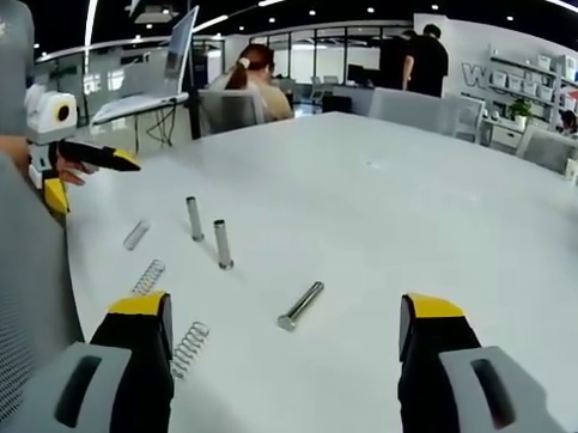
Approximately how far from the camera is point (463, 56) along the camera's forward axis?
317.8 centimetres

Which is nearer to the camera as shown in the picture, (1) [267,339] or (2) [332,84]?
(1) [267,339]

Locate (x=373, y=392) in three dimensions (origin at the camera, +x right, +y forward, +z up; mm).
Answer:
(65, 151, -137)

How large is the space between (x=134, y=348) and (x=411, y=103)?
4.187ft

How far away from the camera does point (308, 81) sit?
17.212 ft

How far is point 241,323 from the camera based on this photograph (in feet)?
0.693

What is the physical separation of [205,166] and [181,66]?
0.940 ft

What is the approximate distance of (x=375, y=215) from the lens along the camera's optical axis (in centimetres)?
37.2

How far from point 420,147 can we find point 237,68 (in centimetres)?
101.3

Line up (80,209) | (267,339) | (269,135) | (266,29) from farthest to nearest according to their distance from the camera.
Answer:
(266,29) > (269,135) > (80,209) > (267,339)

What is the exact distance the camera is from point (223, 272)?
0.266 metres

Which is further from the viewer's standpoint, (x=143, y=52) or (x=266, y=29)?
(x=266, y=29)

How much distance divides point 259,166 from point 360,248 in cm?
31.8

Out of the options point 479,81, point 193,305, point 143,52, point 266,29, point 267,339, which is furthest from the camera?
point 266,29

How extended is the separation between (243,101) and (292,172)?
0.869 m

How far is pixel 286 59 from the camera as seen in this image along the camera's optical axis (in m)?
5.149

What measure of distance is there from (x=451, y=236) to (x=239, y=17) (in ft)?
20.319

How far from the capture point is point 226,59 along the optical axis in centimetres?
480.4

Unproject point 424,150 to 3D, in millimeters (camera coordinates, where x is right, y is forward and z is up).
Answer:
(432, 701, 198)

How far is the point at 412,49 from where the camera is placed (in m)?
2.120

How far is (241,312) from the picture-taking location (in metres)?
0.221

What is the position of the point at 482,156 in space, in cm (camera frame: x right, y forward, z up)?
(70.7, 70.0, 19.2)
